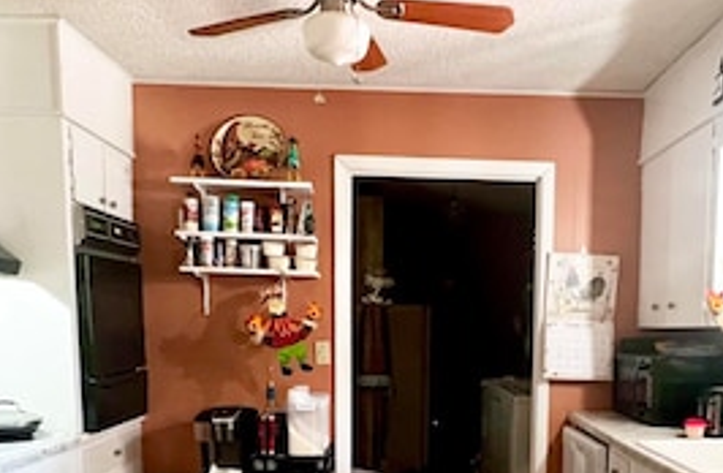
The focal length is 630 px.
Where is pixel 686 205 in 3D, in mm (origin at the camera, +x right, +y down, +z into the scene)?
(1345, -113, 2500)

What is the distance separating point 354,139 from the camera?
3.11 m

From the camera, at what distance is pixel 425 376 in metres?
4.85

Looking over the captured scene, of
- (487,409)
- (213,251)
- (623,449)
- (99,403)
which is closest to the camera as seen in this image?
(623,449)

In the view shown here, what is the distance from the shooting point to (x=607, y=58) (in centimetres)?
267

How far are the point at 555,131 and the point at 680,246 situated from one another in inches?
33.6

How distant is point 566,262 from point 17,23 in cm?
244

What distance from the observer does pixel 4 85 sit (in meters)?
2.57

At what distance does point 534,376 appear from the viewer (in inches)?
117

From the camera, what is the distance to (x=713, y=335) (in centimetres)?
264

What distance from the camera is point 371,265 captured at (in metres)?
4.80

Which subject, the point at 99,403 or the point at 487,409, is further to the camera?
the point at 487,409

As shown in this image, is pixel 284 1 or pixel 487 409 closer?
pixel 284 1

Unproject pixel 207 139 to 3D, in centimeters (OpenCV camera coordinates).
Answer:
(-69, -41, 316)

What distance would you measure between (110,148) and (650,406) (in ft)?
8.30

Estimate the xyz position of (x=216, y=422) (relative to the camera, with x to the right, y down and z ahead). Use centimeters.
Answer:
(-61, 82, 271)

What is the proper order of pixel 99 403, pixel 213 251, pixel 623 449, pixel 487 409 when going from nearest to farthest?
1. pixel 623 449
2. pixel 99 403
3. pixel 213 251
4. pixel 487 409

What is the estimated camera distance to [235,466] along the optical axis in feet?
9.03

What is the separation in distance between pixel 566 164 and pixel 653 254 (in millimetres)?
601

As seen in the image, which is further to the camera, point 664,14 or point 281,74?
point 281,74

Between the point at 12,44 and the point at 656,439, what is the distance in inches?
109

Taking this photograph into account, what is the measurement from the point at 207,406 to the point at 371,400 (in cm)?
191

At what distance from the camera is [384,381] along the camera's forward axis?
464 centimetres
